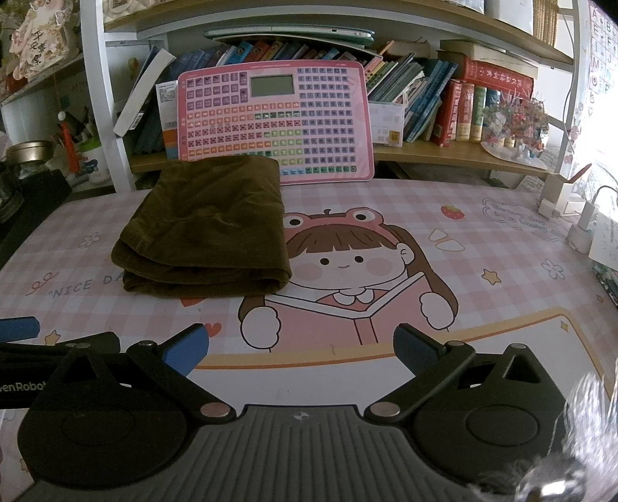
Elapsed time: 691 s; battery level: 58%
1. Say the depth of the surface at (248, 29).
Roughly 35 centimetres.
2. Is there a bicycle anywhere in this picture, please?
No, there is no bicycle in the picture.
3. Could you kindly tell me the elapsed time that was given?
691 s
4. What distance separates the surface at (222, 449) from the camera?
The depth is 4 centimetres.
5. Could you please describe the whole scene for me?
A folded brown cloth item lies on a desk covered with a pink checked mat that shows a cartoon girl reading a book. Behind it, a pink board with rows of colourful keys and a small screen leans against a shelf full of books. Black gripper parts with blue pads are visible at the bottom of the view.
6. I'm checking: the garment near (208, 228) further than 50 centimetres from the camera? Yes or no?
no
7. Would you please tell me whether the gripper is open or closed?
It is open.
